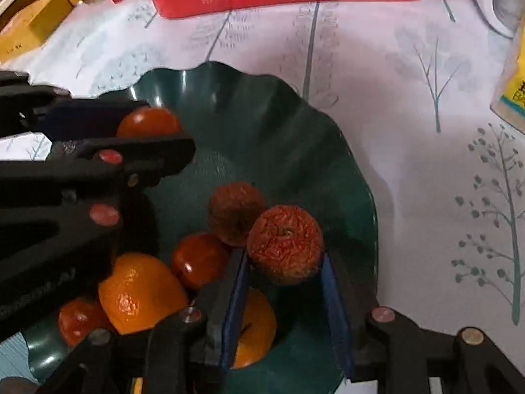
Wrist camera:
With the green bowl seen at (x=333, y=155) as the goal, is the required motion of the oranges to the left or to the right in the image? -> right
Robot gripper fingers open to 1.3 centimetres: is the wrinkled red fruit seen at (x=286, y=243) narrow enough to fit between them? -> nope
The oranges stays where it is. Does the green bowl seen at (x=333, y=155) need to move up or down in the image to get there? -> down
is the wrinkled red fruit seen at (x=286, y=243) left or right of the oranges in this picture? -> right
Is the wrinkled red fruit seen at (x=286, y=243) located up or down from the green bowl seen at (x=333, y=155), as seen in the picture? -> down
